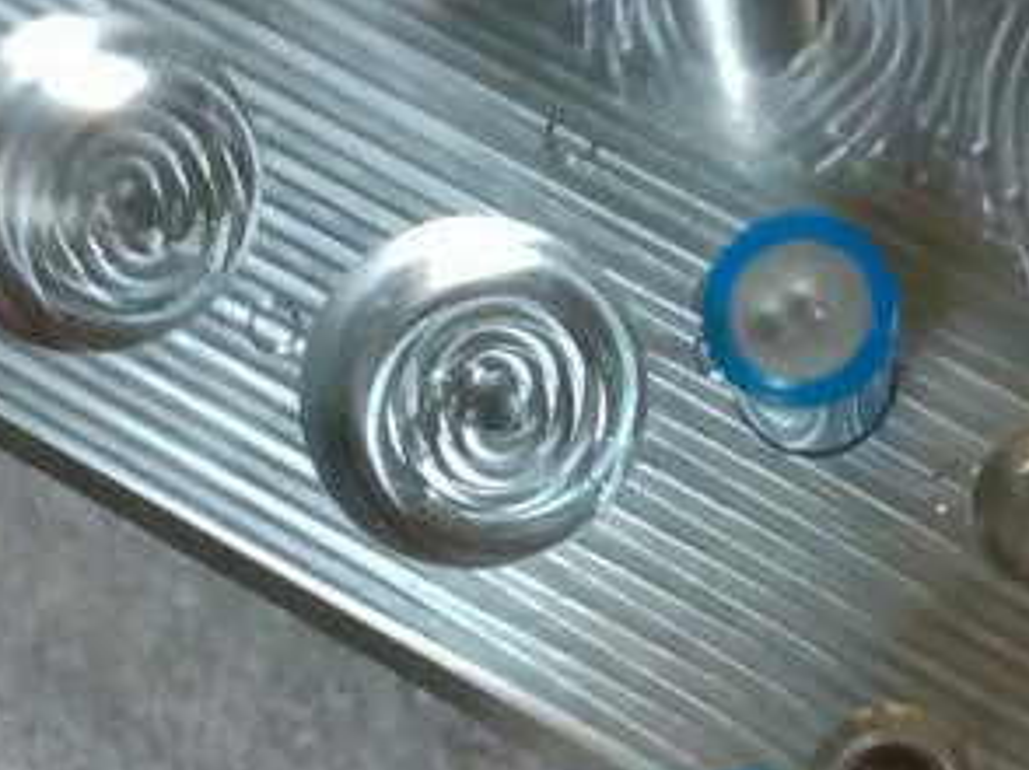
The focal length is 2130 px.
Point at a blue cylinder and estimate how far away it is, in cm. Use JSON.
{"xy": [796, 299], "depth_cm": 19.8}
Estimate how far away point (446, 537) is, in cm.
24.8
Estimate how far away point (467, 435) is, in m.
0.249
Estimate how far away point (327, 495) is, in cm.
24.9
